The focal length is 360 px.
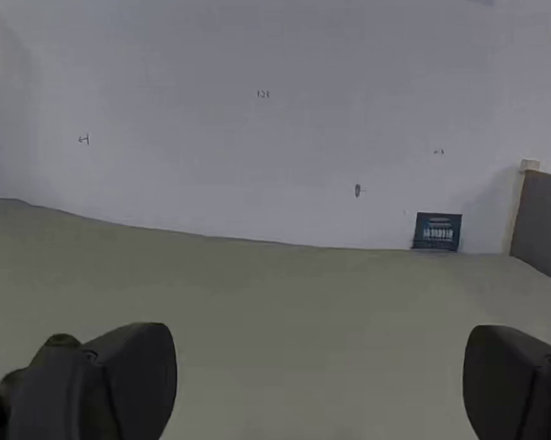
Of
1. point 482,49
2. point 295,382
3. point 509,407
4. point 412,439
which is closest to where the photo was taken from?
point 509,407

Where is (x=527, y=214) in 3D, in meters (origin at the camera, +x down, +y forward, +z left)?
(0.008, 0.987, -0.830)

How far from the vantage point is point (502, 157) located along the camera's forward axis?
108.6 cm

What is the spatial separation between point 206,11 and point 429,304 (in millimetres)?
1086

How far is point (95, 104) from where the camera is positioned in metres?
1.121

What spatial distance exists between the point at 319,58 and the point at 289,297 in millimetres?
735

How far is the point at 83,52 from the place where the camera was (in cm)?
107.4

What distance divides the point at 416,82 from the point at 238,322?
0.911m

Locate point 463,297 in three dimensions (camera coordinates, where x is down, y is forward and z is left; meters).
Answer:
(0.206, 0.792, -0.456)

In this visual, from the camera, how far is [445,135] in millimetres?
1081

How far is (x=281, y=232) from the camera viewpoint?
1.198 metres

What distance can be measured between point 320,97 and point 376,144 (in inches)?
9.41

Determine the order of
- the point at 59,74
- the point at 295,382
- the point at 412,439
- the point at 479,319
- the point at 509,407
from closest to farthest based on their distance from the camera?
the point at 509,407, the point at 412,439, the point at 295,382, the point at 479,319, the point at 59,74

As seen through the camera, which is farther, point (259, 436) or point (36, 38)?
point (36, 38)

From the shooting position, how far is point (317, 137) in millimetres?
1110

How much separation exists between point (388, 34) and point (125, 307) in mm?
1072

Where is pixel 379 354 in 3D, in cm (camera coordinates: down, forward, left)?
(24.4, 59.3, -17.8)

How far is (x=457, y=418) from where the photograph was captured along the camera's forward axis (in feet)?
1.405

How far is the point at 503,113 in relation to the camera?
1.043 metres

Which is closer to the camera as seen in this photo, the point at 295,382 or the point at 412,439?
the point at 412,439

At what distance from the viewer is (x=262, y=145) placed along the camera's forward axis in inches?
44.32

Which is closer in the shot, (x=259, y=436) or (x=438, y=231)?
(x=259, y=436)

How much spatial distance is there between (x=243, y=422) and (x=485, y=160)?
1125mm
